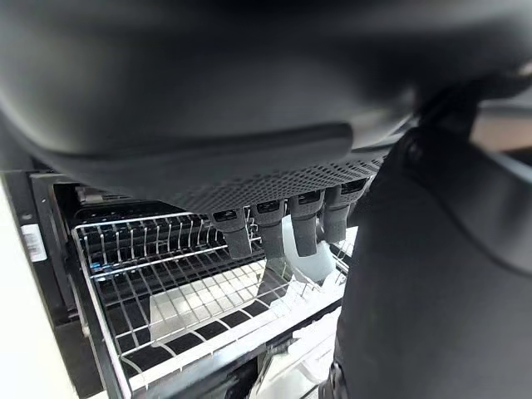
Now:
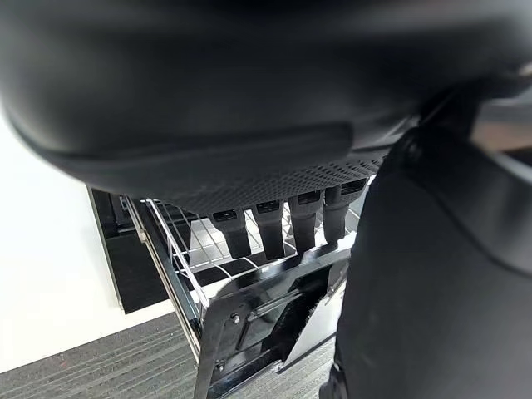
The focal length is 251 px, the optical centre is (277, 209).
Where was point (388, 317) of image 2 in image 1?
on the gripper
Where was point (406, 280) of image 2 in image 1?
on the gripper
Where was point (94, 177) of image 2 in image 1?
on the gripper
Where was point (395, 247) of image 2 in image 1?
on the gripper
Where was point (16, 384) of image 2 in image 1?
out of view
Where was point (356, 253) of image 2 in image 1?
on the gripper
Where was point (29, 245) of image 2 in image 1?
out of view
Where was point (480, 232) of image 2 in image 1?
on the gripper
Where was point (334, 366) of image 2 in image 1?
on the gripper
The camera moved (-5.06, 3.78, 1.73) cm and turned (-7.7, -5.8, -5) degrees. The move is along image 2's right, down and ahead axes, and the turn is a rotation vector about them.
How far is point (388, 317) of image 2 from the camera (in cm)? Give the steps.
Same point in image 1: it moves with the camera, so can't triangulate
Depth by eye ≈ 6.8 cm
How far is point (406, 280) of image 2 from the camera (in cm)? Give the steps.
Same point in image 1: it moves with the camera, so can't triangulate
Depth by eye ≈ 6.2 cm
